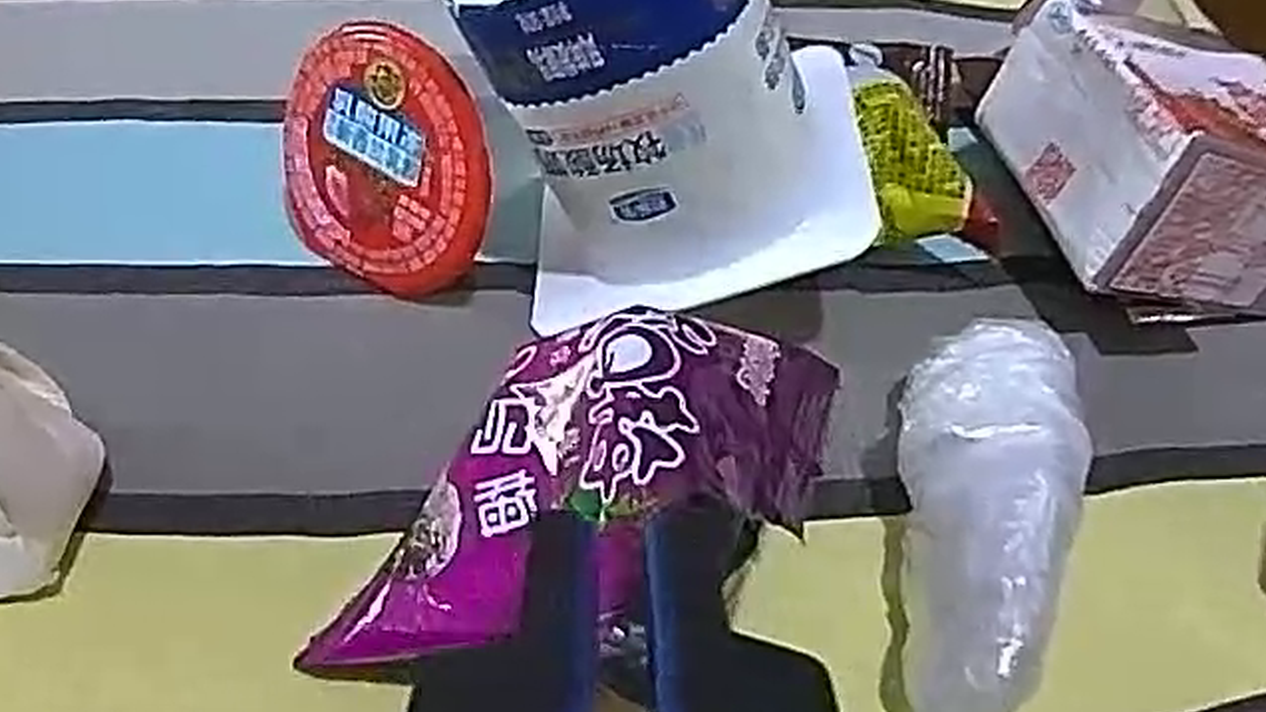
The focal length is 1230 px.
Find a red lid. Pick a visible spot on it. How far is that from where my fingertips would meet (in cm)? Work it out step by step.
Where the fingertips would meet: pixel (627, 543), depth ≈ 13.1 cm
Red lid: pixel (386, 189), depth ≈ 20.5 cm
Ahead = object depth − fingertip depth = 20.5 − 13.1 = 7.4 cm
Right of the fingertips ≈ -4.1 cm
Down from the fingertips ≈ -4.1 cm
Straight-line distance = √(ahead² + right² + down²) = √(7.4² + (-4.1)² + (-4.1)²) = 9.4 cm
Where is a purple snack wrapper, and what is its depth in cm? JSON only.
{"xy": [623, 458], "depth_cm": 14.3}
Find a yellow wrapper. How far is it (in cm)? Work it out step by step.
Position in the image: (901, 168)
Edge pixels: (896, 74), (932, 234)
Size in pixels = √((932 − 896)² + (234 − 74)²) = 164 px
Actual size ≈ 3.1 cm
Distance = focal length × actual size / size in pixels = 1230 × 3.1 / 164 = 23.2 cm
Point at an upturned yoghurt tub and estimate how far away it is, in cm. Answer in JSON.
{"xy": [623, 70], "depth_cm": 18.1}
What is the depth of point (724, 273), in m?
0.201
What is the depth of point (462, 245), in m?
0.200
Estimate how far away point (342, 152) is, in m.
0.209
